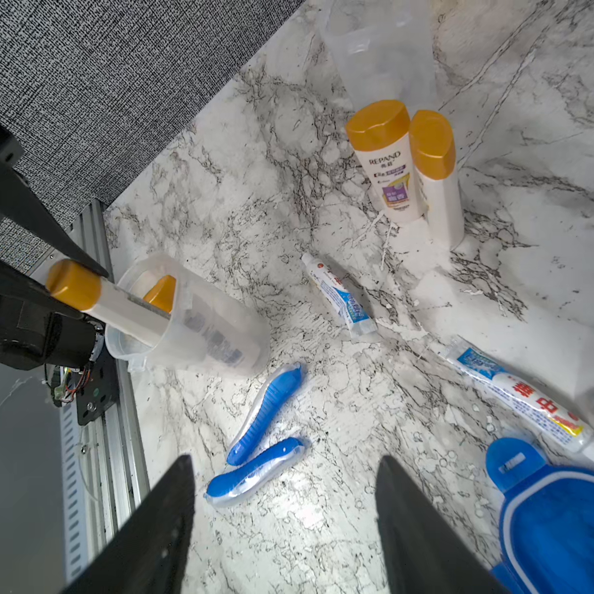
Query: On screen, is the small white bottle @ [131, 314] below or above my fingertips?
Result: above
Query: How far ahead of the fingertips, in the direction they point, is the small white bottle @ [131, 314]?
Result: 13.3 cm
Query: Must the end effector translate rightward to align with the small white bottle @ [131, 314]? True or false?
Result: false
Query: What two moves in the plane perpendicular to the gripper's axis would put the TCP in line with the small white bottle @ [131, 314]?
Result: left: 10.7 cm / down: 2.9 cm
